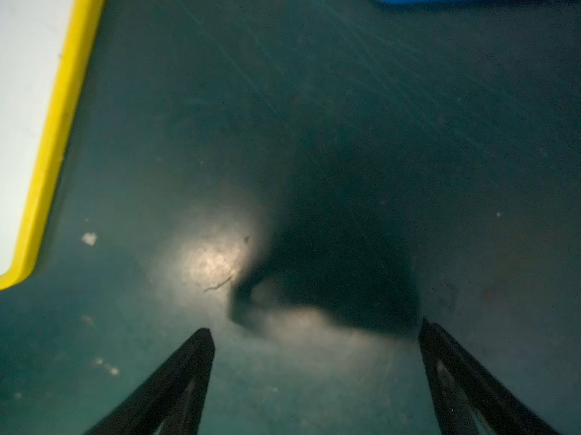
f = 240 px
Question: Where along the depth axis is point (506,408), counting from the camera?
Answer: ~5.8 cm

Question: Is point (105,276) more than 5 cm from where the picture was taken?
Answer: Yes

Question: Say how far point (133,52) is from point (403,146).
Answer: ~10.5 cm

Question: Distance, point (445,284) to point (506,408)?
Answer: ~4.1 cm

